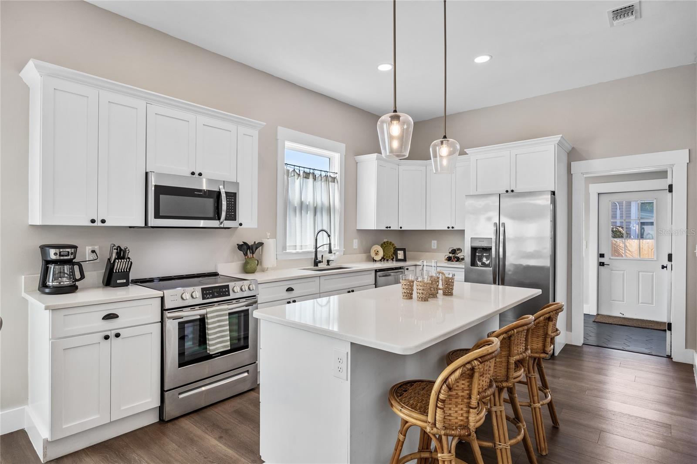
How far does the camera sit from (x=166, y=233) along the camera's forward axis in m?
3.28

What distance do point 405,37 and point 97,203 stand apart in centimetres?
280

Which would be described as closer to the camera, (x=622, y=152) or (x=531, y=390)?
(x=531, y=390)

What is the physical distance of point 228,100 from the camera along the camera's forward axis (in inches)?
150

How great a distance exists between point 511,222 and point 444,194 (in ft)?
3.95

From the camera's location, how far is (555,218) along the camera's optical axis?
4.20 meters

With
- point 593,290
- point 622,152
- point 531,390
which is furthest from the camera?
point 593,290

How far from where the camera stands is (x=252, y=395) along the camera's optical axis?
3.17 meters

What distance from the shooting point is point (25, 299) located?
2.59 metres

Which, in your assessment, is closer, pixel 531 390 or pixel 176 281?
pixel 531 390

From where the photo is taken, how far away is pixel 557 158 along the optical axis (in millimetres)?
4219

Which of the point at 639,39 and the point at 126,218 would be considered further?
the point at 639,39

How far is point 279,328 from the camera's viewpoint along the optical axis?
202 centimetres

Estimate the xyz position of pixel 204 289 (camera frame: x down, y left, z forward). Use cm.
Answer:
(44, 109, 290)

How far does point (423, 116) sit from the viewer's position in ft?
18.9

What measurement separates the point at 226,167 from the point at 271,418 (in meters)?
2.16

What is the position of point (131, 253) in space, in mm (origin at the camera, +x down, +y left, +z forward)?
(168, 1727, 3066)

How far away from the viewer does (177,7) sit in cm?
296

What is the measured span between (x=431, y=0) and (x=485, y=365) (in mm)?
2604

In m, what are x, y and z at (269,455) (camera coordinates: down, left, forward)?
(1.22, 0.43, 2.09)

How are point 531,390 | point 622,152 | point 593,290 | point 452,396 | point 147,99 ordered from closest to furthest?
point 452,396 < point 531,390 < point 147,99 < point 622,152 < point 593,290

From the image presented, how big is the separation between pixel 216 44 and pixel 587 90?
4130mm

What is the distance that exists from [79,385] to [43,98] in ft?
5.85
